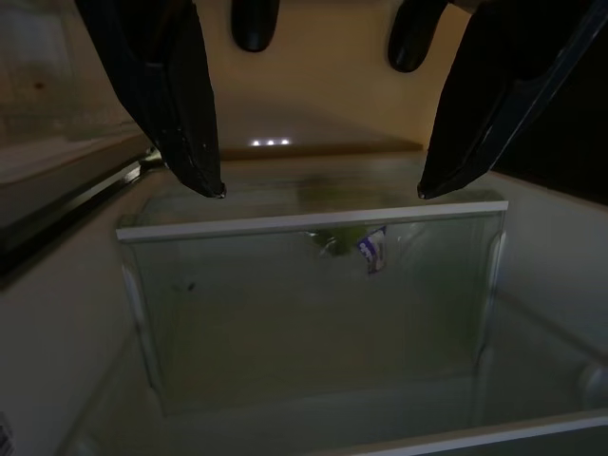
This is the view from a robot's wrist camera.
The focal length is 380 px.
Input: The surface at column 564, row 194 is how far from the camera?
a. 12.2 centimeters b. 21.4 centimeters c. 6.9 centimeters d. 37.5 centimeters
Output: d. 37.5 centimeters
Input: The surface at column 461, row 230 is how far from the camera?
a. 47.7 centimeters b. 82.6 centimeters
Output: a. 47.7 centimeters
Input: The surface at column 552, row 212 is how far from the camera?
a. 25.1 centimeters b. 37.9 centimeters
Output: b. 37.9 centimeters
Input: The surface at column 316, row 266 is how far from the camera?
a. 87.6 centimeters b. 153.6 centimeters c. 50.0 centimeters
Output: c. 50.0 centimeters
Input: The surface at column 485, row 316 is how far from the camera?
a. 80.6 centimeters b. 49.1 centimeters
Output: b. 49.1 centimeters
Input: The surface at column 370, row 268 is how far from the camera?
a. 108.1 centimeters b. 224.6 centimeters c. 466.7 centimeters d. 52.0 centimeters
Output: d. 52.0 centimeters
